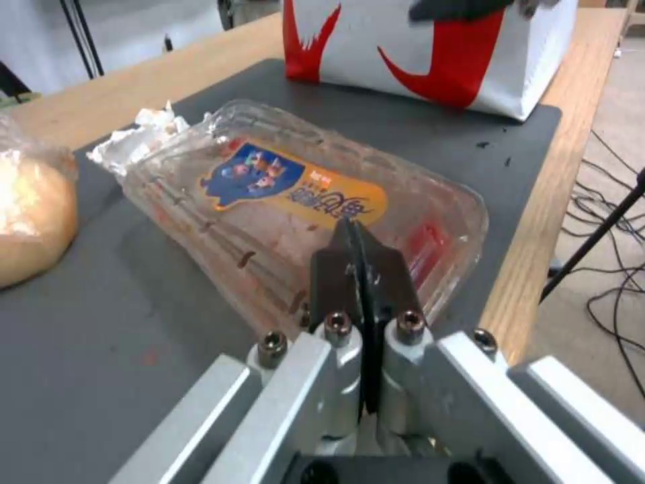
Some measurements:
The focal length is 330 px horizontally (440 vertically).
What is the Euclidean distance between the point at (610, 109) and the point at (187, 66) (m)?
My estimate is 2.471 m.
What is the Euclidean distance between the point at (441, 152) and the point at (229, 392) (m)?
My estimate is 0.246 m.
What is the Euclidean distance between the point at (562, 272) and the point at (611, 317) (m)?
My estimate is 0.282 m.
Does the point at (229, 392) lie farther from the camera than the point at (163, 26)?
no
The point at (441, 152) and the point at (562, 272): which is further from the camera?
It's the point at (562, 272).
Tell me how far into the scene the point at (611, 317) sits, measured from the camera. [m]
Its depth is about 1.076 m.
